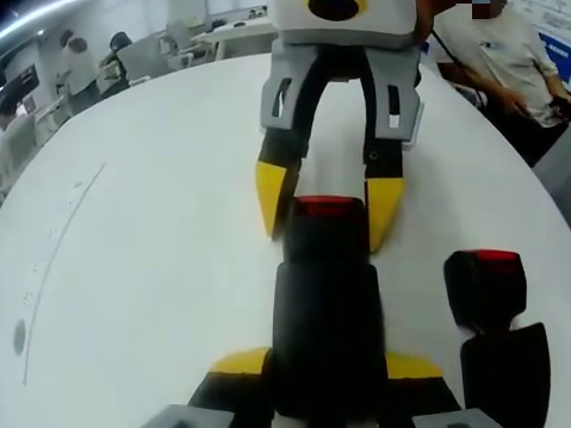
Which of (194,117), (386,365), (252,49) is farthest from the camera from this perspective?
(252,49)

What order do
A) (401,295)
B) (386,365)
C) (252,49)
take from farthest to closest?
(252,49)
(401,295)
(386,365)

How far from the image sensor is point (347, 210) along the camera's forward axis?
0.484 feet

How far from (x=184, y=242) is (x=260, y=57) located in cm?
56.5

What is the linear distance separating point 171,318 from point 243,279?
0.056 meters

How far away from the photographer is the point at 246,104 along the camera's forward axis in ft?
1.107

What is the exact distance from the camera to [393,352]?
113 mm

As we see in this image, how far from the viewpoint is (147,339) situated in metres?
0.132

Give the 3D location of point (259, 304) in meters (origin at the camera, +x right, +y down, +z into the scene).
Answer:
(-0.017, 0.053, 0.143)

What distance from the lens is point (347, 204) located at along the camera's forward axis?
15.0 cm

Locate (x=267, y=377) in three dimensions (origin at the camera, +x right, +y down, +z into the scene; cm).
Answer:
(-0.9, 6.4, 8.5)

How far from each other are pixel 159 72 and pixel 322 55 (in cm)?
288.2

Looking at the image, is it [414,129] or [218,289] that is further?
[218,289]

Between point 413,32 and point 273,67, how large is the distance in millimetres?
90

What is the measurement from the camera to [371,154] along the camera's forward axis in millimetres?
137

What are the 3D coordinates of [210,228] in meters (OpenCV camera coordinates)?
(-0.057, 0.010, 0.187)

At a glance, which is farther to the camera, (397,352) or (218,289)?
(218,289)

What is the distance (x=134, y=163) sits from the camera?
0.897 feet

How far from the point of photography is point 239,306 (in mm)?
143

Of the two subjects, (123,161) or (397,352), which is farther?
(123,161)

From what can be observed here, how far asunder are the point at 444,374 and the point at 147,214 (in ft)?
0.841

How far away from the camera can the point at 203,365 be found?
12.0cm

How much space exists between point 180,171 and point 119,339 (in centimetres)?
16.9
